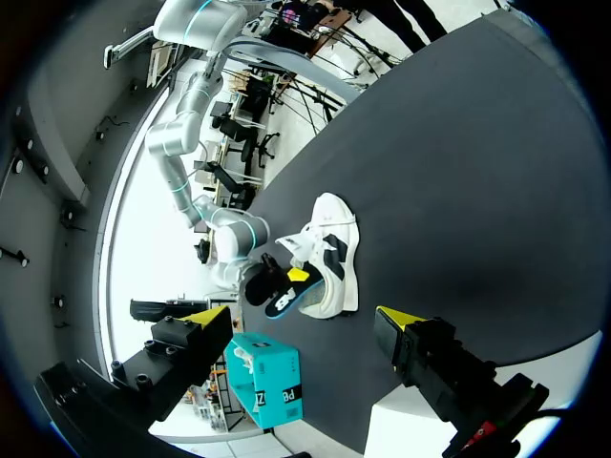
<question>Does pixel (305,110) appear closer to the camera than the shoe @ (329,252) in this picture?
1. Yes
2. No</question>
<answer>2.</answer>
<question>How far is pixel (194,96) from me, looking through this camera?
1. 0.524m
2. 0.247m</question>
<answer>1.</answer>
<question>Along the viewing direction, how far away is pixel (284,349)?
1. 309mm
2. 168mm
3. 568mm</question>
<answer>3.</answer>
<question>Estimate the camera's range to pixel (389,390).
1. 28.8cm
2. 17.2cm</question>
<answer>1.</answer>
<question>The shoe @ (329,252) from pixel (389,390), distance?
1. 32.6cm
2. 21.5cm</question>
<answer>1.</answer>
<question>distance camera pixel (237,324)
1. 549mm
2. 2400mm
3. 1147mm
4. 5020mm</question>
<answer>2.</answer>
